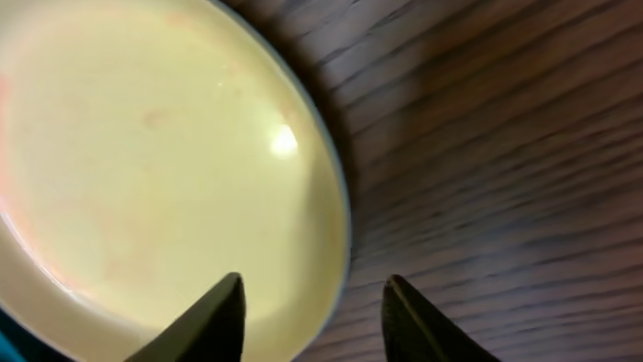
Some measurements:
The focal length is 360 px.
Give the horizontal offset in the image from the fingertips to the plate at (x=153, y=173). [centimeters] Round it. Tell me briefly.
7 centimetres to the left, approximately.

How far does the hand need to go straight ahead to be even with the plate at (x=153, y=173)? [centimeters] Round it. Tell me briefly.
6 centimetres forward.

